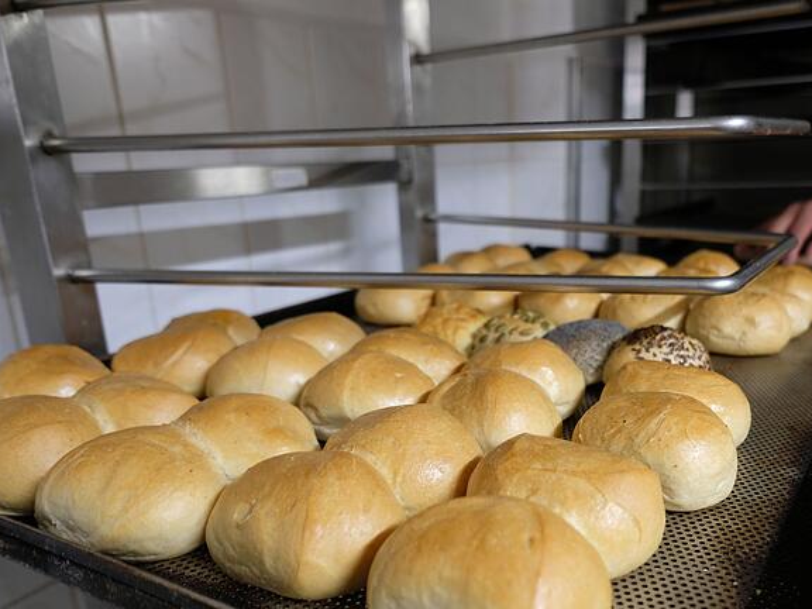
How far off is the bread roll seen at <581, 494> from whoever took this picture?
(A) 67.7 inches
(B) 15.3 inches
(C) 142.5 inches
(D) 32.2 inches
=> B
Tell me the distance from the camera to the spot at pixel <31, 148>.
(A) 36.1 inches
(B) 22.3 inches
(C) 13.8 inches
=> B
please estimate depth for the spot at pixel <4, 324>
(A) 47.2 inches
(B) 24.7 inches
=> B
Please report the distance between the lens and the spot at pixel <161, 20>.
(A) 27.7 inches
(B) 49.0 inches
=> A
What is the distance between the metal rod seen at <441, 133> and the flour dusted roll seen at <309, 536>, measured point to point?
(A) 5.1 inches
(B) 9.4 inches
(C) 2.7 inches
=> B
